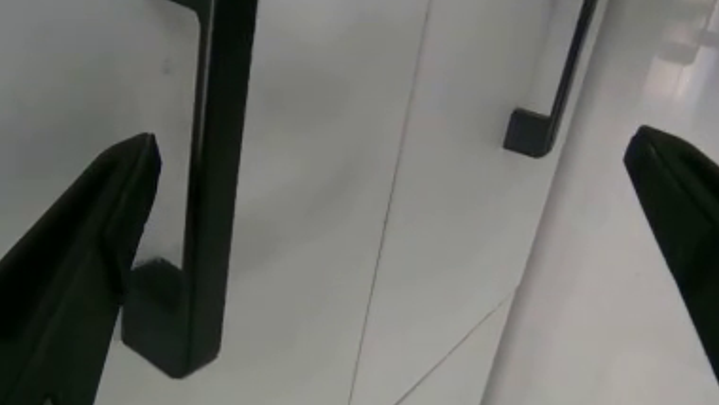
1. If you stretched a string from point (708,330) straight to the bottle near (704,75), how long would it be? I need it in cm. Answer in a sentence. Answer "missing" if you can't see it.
missing
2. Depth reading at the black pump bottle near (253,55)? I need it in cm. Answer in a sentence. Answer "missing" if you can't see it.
missing
3. Does point (182,360) appear deeper in the image than point (479,122)?
nope
4. Need depth of point (562,309) from the camera. I need it in cm. Answer in a sentence.
The distance between the lens and point (562,309) is 53.3cm.
